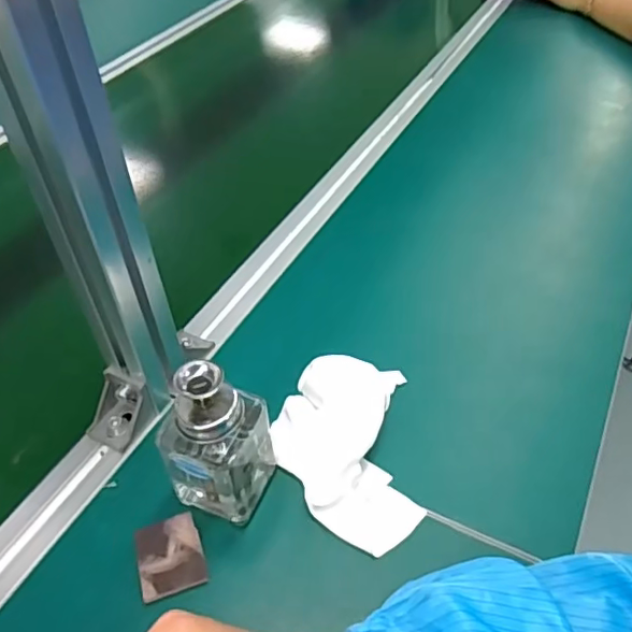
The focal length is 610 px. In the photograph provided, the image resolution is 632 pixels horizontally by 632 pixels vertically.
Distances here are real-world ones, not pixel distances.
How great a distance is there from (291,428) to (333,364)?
0.059 meters

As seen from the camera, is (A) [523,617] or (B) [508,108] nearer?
(A) [523,617]

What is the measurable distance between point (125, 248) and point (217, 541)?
0.193 m

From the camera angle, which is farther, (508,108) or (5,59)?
(508,108)

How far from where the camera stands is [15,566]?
0.388 metres

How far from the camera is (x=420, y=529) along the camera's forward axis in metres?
0.397

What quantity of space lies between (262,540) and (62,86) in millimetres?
287

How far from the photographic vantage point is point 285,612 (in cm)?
36.5

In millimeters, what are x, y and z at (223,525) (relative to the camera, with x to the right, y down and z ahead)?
(-61, 136, 400)

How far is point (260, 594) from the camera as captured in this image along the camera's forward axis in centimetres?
37.1

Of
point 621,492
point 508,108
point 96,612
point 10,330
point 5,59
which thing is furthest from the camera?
point 621,492

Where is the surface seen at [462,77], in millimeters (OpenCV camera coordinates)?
(242, -392, 1010)

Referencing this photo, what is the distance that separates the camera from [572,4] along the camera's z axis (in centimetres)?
95.4

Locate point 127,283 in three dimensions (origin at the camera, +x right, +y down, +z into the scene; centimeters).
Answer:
(-11.7, -2.0, 38.2)

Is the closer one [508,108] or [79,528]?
[79,528]

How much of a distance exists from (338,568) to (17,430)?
0.624 meters

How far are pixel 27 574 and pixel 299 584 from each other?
171mm

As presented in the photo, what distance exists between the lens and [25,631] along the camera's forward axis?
362mm

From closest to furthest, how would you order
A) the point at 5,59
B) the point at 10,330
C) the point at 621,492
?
the point at 5,59
the point at 10,330
the point at 621,492

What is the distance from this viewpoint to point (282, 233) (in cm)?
61.5

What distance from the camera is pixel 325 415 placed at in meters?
0.419

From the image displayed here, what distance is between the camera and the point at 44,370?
2.817 feet

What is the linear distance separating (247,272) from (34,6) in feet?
1.084
